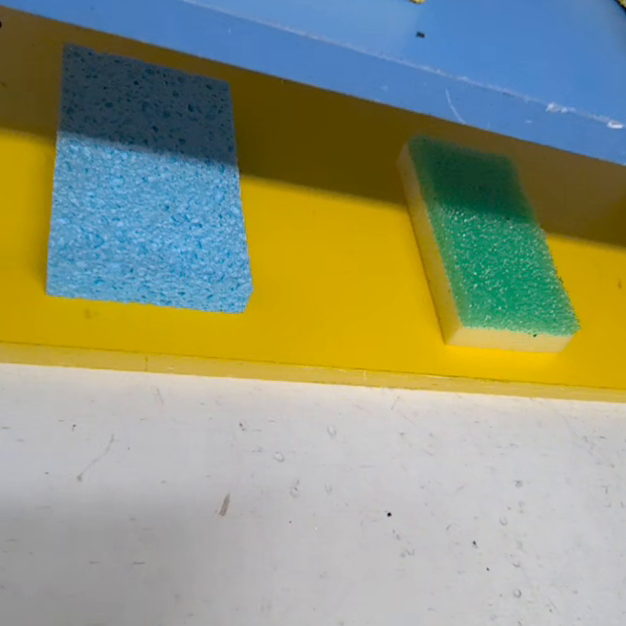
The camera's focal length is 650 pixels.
Q1. After a quarter turn counterclockwise, is the bright green foam sponge at pixel [496, 288] below or above the blue sponge at pixel [145, 240]?
A1. Above

Q2. When the blue sponge at pixel [145, 240] is pulled away from the bright green foam sponge at pixel [496, 288], which side of the blue sponge at pixel [145, 240] goes first, left or right?
A2. Left

